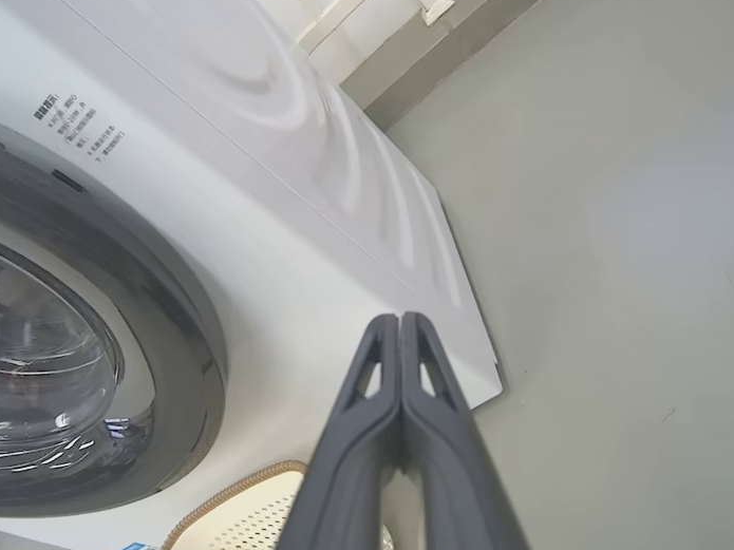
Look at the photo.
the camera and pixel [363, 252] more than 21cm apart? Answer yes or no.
yes
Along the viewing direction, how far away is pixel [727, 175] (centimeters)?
Pixel [727, 175] sits about 52cm away.
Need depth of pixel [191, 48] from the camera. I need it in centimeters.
Maybe 41cm.
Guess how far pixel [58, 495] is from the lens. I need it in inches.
It's 21in away.
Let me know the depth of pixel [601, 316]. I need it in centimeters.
54cm, roughly.
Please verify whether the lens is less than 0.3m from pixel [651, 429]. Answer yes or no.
no
